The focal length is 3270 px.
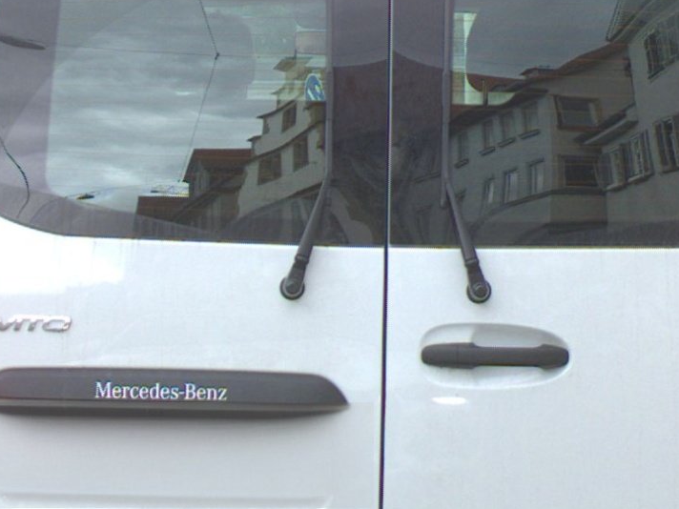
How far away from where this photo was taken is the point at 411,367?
543 centimetres

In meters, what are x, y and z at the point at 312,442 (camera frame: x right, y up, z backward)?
(-0.05, -0.31, -5.47)

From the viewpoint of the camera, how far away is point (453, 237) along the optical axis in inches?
215

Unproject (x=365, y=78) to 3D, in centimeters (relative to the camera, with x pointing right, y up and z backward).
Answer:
(4, 29, -540)

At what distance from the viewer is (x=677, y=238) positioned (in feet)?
17.8

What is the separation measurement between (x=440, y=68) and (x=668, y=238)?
1.58 feet

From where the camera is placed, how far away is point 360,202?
17.8 feet

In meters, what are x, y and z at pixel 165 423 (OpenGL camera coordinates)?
(-0.29, -0.28, -5.44)

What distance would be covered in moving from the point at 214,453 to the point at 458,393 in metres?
0.42

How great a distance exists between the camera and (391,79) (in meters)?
5.42

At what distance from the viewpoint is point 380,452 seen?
548 centimetres

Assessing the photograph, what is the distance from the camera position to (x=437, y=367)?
5.44 metres

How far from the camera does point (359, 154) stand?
5429 millimetres

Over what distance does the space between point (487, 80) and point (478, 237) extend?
0.26 meters

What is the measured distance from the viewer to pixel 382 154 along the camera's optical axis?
5.44 m
